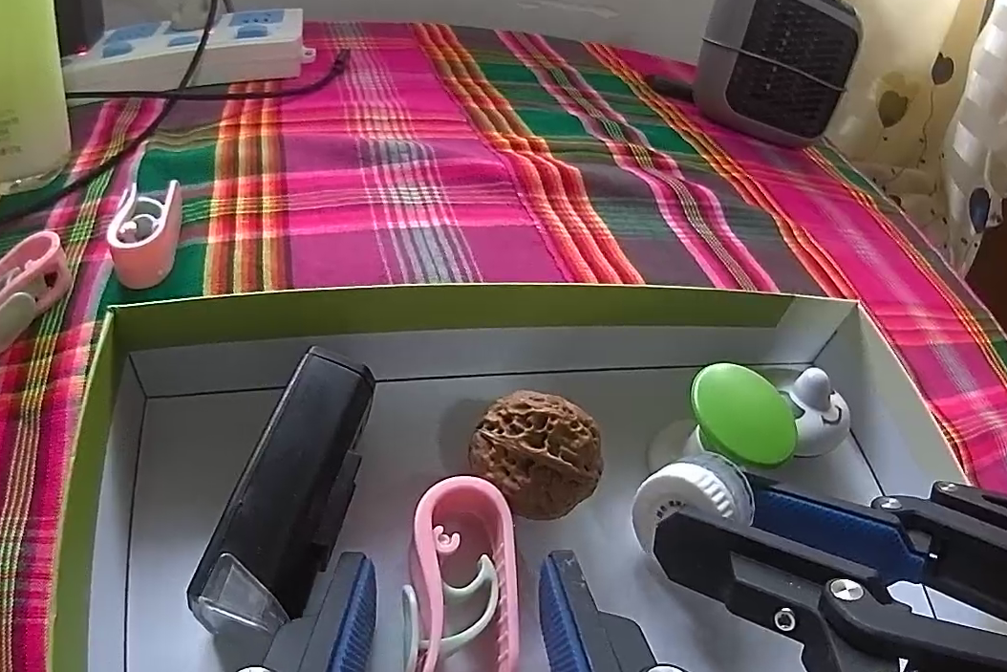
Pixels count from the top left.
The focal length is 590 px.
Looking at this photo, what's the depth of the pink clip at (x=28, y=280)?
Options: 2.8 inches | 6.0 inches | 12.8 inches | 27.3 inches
6.0 inches
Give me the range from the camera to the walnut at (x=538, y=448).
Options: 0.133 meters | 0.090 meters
0.133 meters
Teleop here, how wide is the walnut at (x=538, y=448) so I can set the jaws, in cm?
3.1 centimeters
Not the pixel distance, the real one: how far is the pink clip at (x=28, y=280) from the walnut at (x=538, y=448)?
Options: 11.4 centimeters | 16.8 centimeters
16.8 centimeters
